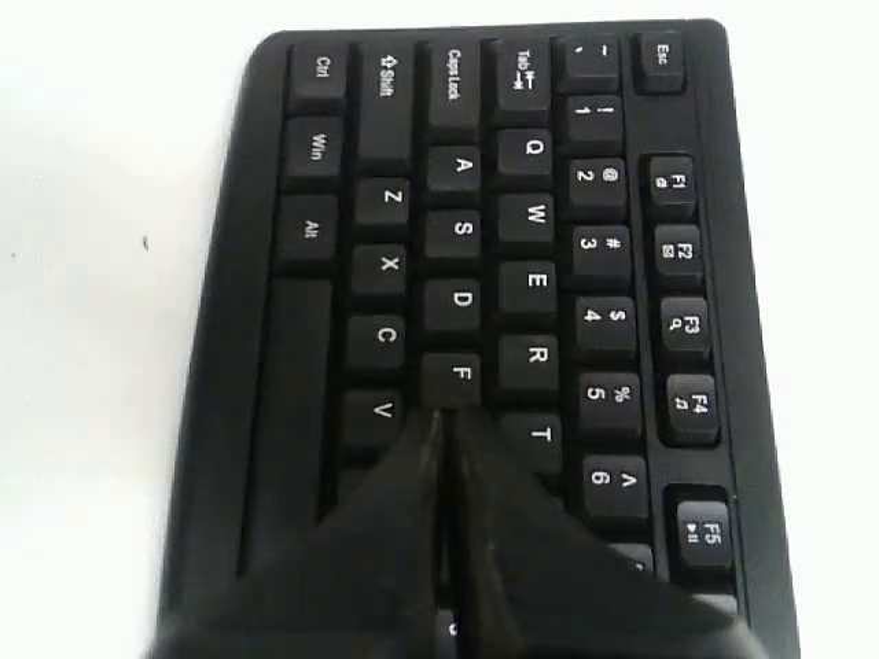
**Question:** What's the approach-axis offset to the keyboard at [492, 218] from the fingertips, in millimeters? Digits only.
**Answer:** 73

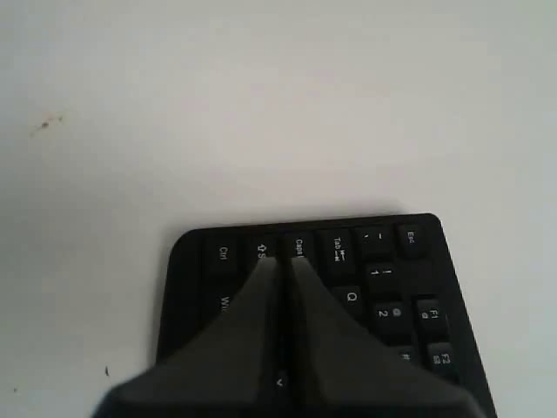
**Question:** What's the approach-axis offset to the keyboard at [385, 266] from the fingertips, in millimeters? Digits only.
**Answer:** 82

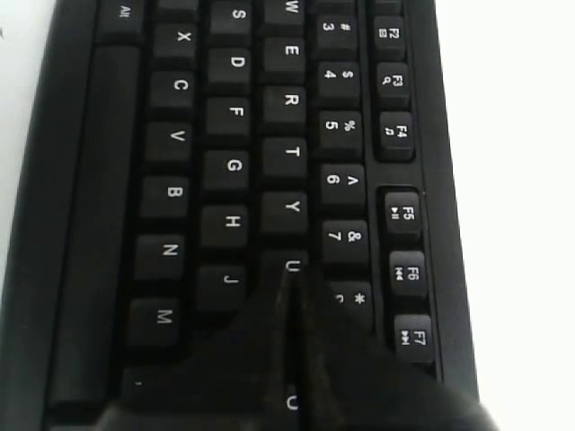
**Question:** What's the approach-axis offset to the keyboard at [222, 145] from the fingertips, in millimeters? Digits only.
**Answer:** 44

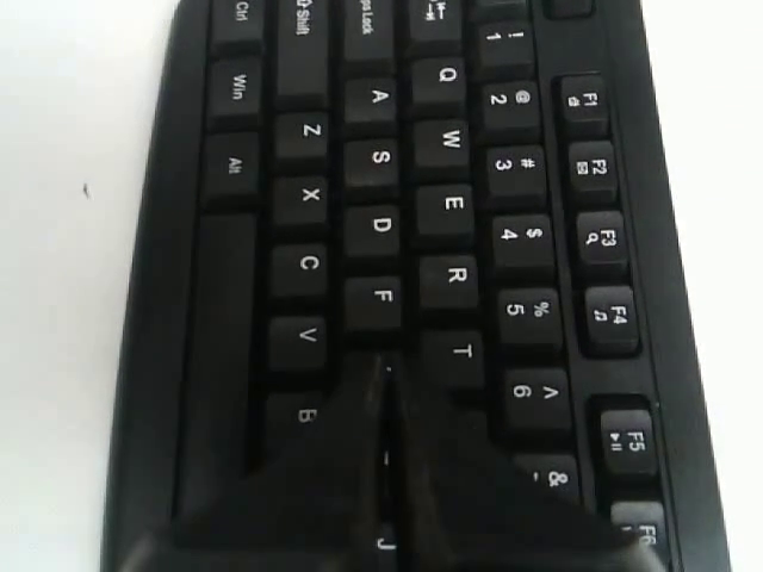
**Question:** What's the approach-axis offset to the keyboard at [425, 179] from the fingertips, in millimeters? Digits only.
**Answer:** 52

